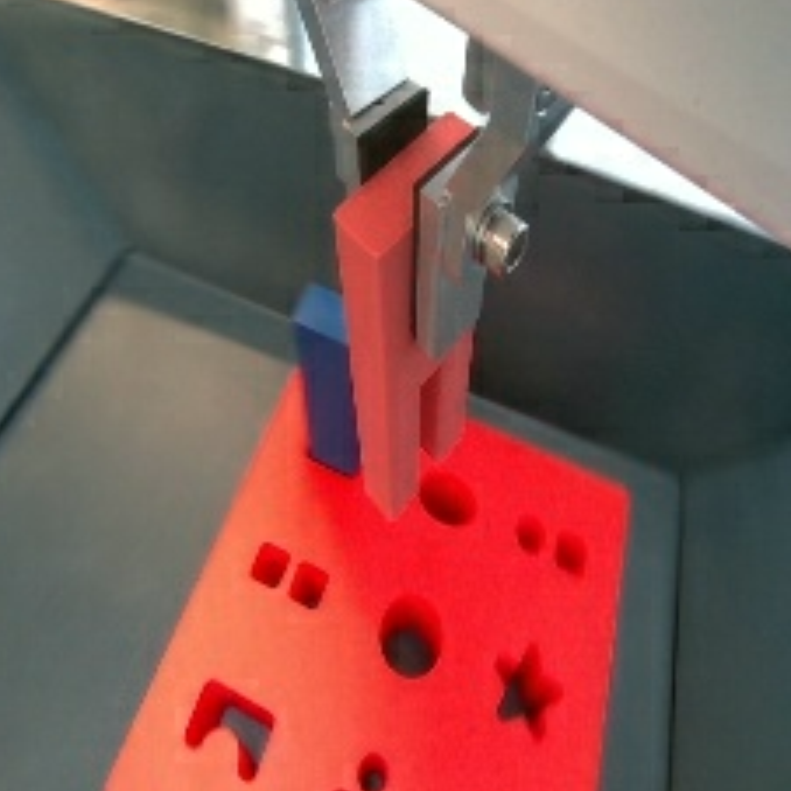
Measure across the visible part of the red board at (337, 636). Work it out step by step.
Physical size ≈ 23.5 cm
Edge pixels: (189, 600), (608, 703)
Size in pixels = √((608 - 189)² + (703 - 600)²) = 431 px
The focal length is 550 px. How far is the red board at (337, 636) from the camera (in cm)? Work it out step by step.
Depth = focal length × physical size / size in pixels = 550 × 23.5 / 431 = 30.0 cm
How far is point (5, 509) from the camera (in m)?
0.380
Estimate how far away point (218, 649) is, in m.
0.298
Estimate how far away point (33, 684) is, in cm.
33.3
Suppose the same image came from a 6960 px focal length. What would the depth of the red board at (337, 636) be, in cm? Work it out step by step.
Depth = focal length × physical size / size in pixels = 6960 × 23.5 / 431 = 379.5 cm
